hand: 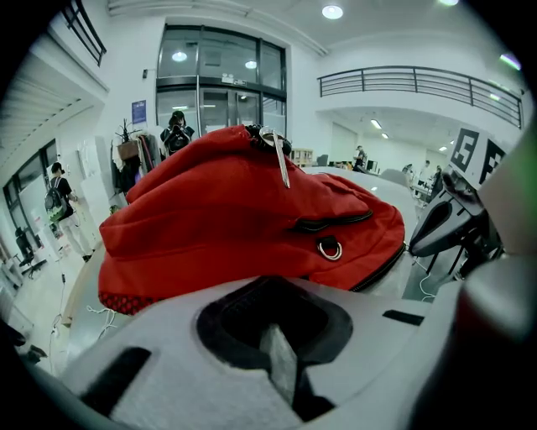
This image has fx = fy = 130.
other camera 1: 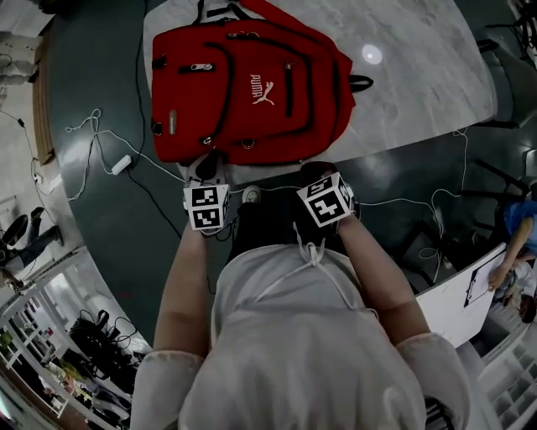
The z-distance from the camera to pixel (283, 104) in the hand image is 3.21 m.
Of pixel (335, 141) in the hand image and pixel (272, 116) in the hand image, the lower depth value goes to pixel (272, 116) in the hand image.
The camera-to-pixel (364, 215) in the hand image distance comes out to 0.17 m.
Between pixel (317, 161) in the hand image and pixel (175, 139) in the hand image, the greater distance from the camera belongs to pixel (317, 161) in the hand image.
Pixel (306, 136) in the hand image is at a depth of 3.68 m.
